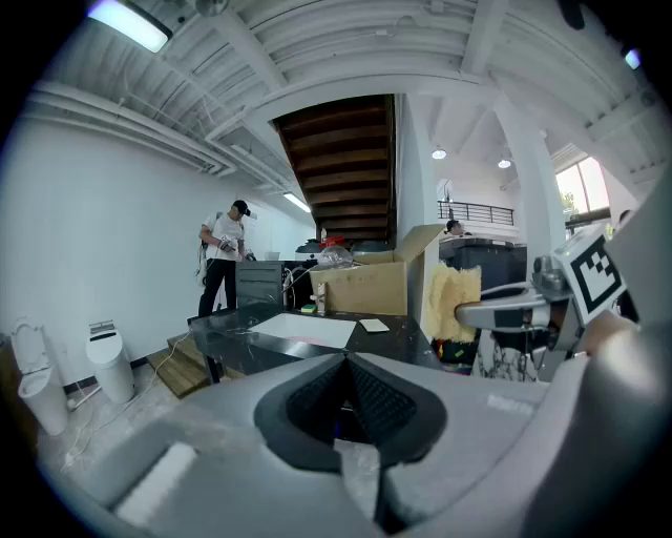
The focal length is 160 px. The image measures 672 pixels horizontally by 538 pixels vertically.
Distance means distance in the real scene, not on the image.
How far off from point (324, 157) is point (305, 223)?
3.159 metres

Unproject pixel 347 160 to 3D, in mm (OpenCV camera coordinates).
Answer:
(88, -1364, 1691)

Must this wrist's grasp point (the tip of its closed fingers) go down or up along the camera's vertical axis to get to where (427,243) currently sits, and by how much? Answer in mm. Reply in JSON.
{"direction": "up", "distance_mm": 187}

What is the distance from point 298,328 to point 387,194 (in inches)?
82.27

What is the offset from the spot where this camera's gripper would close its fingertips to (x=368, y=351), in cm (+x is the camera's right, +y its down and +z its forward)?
(7.7, 18.7, 33.8)

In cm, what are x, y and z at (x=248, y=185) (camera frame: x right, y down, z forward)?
(-180.8, -171.9, 265.1)

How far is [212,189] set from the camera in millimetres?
1949

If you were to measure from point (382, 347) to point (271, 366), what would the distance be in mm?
353

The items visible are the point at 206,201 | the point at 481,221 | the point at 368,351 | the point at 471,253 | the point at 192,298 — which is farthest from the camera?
the point at 481,221

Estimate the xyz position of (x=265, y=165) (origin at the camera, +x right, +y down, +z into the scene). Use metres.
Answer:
(-1.159, -1.661, 2.056)

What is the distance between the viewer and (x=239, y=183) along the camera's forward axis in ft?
8.039

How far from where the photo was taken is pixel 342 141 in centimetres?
148.8

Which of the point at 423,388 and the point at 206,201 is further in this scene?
the point at 206,201

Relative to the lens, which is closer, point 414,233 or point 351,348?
point 351,348

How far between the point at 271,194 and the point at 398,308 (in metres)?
3.736

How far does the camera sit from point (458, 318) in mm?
157

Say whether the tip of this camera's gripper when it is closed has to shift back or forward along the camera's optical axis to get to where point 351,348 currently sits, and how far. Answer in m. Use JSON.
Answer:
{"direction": "forward", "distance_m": 0.364}

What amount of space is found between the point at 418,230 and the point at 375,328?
2.214ft

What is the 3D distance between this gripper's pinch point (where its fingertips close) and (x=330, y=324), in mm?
611

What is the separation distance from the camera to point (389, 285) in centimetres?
77.3

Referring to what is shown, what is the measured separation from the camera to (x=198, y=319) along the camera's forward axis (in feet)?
1.957

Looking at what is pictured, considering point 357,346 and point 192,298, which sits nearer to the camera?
point 357,346

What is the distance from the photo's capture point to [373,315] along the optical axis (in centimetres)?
80.3

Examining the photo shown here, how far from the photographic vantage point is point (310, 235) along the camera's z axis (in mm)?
5090

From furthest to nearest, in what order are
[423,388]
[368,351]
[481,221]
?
[481,221] → [368,351] → [423,388]

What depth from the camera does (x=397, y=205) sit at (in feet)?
7.291

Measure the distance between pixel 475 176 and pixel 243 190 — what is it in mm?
5884
